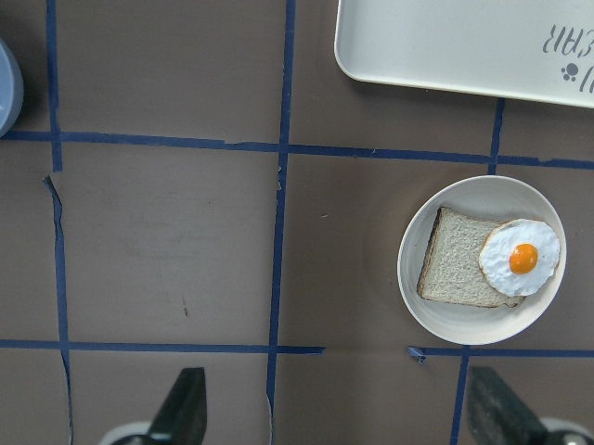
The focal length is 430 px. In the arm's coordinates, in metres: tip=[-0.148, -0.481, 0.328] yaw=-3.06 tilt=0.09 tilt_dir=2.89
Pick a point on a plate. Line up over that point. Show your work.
Plate: pixel (502, 198)
Where the gripper would land: (288, 233)
Gap right in the picture ≈ 0.245 m
Gap up in the picture ≈ 0.035 m
Picture right, in the arm's axes = (cos(yaw), sin(yaw)) = (cos(-3.06), sin(-3.06)) = (-0.997, -0.082)
Picture up, in the arm's axes = (-sin(yaw), cos(yaw)) = (0.082, -0.997)
Move = gap right * picture right + gap up * picture up = 0.245 * (-0.997, -0.082) + 0.035 * (0.082, -0.997) = (-0.241, -0.055) m
Target = tip + move = (-0.148, -0.481) + (-0.241, -0.055) = (-0.389, -0.536) m
Length of the move = sqrt((-0.241)^2 + (-0.055)^2) = 0.247 m
Lined up before moving (within 0.02 m)? 0.247 >= 0.02, so no
